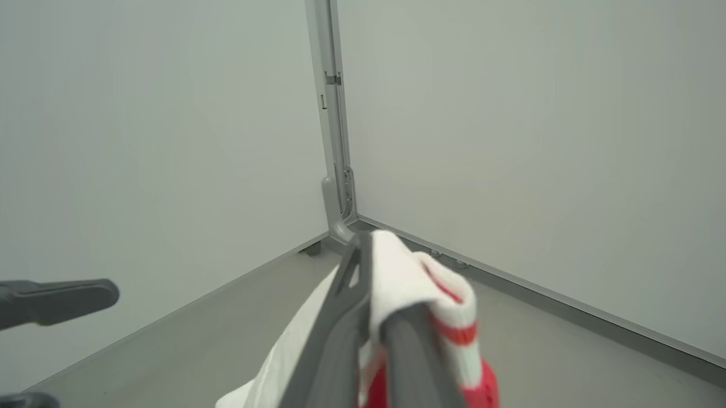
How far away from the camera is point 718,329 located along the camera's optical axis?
0.566m

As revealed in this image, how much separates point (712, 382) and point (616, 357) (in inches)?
6.27

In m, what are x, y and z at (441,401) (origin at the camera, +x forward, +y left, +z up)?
(0.058, -0.013, -0.033)

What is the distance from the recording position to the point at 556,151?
656mm

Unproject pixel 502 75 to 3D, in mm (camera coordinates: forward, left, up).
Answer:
(674, -268, 246)

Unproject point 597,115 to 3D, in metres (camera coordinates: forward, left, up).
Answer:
(0.590, -0.397, 0.150)

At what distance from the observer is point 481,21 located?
0.663 metres

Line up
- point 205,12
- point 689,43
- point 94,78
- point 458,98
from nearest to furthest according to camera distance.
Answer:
1. point 689,43
2. point 94,78
3. point 205,12
4. point 458,98

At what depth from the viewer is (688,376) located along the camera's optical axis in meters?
0.629

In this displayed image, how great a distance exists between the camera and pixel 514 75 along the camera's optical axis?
0.659 meters

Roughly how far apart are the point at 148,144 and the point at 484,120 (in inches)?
26.18

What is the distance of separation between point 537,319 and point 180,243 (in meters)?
0.821

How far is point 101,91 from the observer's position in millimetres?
580

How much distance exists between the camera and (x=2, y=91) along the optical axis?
0.496m

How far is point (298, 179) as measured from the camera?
91.7 cm

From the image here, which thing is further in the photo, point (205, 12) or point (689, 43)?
point (205, 12)

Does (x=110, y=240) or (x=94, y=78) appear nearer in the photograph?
(x=94, y=78)

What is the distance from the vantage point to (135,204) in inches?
26.36

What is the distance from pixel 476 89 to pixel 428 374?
74.1cm

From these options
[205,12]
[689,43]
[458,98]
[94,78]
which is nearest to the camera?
[689,43]

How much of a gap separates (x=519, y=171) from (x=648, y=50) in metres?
0.282

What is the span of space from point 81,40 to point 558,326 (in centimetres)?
105.9
